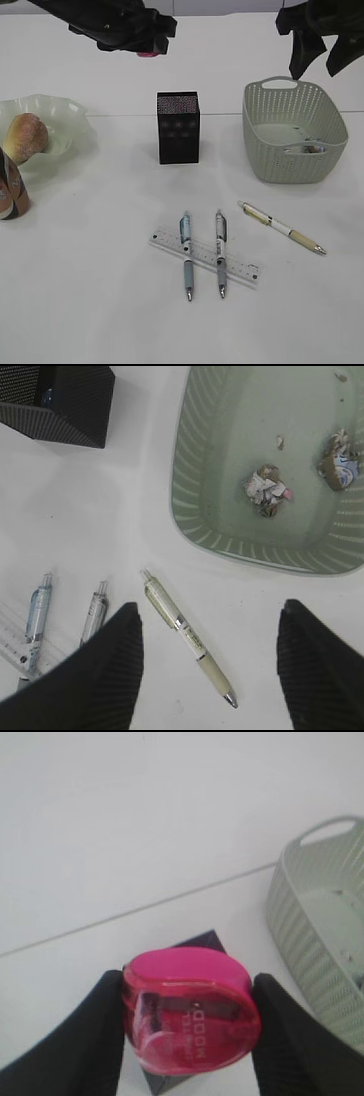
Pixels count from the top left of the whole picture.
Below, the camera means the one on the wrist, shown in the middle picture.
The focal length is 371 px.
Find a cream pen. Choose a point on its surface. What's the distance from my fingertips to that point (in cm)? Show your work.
Where the fingertips would meet: at (207, 612), depth ≈ 12.1 cm
Cream pen: at (188, 640), depth ≈ 33.4 cm
Ahead = object depth - fingertip depth = 33.4 - 12.1 = 21.3 cm
Right of the fingertips ≈ -1.9 cm
Down from the fingertips ≈ 7.0 cm
Straight-line distance = sqrt(ahead^2 + right^2 + down^2) = sqrt(21.3^2 + (-1.9)^2 + 7.0^2) = 22.5 cm
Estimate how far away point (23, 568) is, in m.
0.35
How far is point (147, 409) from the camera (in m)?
0.35
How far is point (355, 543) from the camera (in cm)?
28.0
